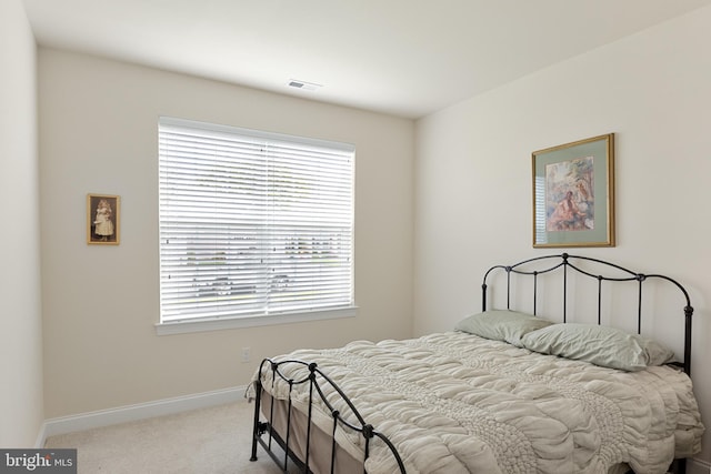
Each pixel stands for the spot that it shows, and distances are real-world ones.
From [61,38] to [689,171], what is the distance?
13.1 feet

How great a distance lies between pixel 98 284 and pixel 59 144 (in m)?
1.02

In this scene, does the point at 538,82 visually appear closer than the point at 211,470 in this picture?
No

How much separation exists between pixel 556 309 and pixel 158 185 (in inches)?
125

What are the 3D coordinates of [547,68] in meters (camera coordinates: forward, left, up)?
(3.26, -1.46, 1.29)

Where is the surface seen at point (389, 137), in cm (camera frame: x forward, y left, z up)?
(447, -35, 104)

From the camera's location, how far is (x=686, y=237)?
250 centimetres

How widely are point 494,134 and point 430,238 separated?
1.20m

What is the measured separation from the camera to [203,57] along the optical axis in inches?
122

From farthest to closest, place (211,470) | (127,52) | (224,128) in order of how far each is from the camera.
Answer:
(224,128) → (127,52) → (211,470)

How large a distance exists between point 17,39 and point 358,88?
232cm

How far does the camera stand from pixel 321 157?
4.11 m

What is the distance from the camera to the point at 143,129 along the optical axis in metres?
3.27

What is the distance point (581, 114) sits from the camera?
3.04 m

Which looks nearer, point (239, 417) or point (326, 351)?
point (326, 351)

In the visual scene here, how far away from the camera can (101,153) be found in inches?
123

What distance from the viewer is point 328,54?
10.0 ft

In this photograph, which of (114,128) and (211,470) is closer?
(211,470)

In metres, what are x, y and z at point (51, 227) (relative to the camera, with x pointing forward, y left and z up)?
(2.96, 2.10, 0.07)

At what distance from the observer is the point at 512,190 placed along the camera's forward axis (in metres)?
3.54

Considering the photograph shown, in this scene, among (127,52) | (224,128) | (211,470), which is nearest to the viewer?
(211,470)

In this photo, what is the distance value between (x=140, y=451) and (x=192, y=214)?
1715mm

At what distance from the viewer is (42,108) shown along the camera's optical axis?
9.67 feet
